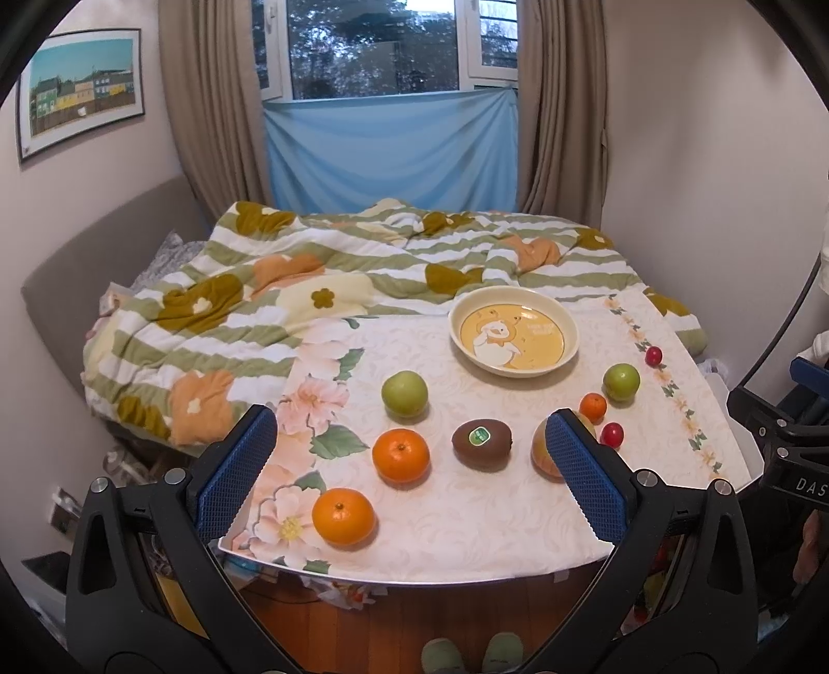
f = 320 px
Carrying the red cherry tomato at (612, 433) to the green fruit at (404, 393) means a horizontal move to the left in the frame.
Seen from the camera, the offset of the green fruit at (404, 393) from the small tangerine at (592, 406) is 23 cm to the left, 2 cm up and 2 cm forward.
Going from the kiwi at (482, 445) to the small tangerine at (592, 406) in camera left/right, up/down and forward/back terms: 15 cm to the right, 2 cm up and 3 cm forward.
